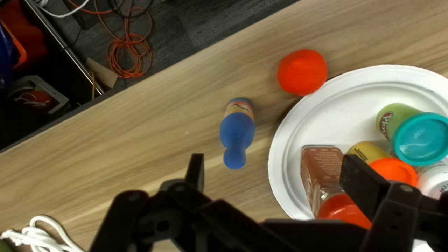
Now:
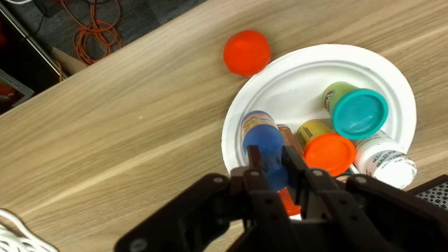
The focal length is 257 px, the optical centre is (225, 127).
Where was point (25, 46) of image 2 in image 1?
[63, 57]
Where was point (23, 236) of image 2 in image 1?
[64, 243]
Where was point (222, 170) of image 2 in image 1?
[265, 189]
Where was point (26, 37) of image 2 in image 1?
[64, 48]
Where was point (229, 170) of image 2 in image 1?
[273, 190]
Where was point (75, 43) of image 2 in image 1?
[108, 54]
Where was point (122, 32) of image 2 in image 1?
[153, 44]
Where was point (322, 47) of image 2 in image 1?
[383, 68]
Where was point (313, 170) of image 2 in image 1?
on the gripper
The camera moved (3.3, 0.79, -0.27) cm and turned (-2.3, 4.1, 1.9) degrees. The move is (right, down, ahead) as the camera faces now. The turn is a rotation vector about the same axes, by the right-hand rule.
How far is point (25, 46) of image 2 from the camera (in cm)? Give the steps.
In image 1: (63, 57)
Lens distortion: small
Corrected for the turn = (63, 57) rotated by (2.3, -4.1, -1.9) degrees = (31, 48)
Parallax in x = 31 − 25 = 6 px, too small to triangulate
Depth by eye ≈ 130.7 cm
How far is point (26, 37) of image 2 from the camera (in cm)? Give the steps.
In image 1: (64, 48)
Lens distortion: small
Corrected for the turn = (64, 48) rotated by (2.3, -4.1, -1.9) degrees = (32, 38)
Parallax in x = 32 − 26 = 6 px, too small to triangulate
Depth by eye ≈ 129.1 cm
